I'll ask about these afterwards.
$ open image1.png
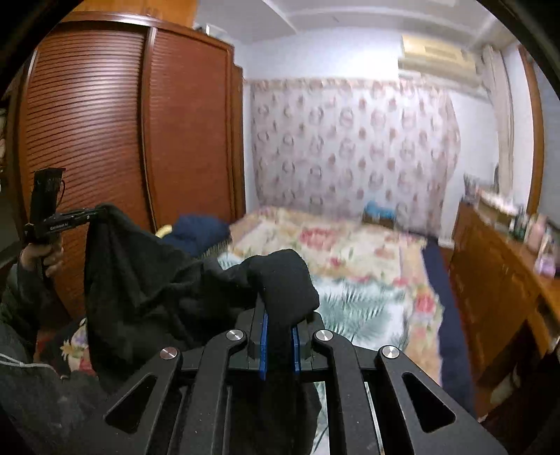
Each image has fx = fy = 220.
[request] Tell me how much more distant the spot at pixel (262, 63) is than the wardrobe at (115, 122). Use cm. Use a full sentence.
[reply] Subtracting the depth of the wardrobe at (115, 122) from that of the spot at pixel (262, 63) gives 118 centimetres.
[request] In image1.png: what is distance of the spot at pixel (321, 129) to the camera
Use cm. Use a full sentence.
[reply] From where the picture was taken, the spot at pixel (321, 129) is about 197 centimetres away.
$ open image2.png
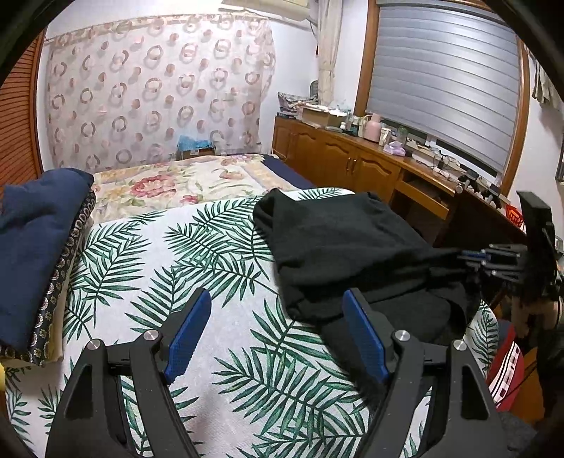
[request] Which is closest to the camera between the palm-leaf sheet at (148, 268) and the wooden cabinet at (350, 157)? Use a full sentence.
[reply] Comparing the palm-leaf sheet at (148, 268) with the wooden cabinet at (350, 157), the nearer to the camera is the palm-leaf sheet.
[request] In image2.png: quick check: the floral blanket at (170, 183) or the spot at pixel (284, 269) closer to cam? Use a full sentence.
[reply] Weighing the floral blanket at (170, 183) against the spot at pixel (284, 269) for camera distance, the nearer is the spot at pixel (284, 269).
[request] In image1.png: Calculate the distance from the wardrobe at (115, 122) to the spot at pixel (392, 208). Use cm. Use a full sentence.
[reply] The vector from the wardrobe at (115, 122) to the spot at pixel (392, 208) has a length of 229 centimetres.
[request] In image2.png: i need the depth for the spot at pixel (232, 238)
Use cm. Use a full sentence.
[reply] Judging by eye, the spot at pixel (232, 238) is 29 centimetres from the camera.
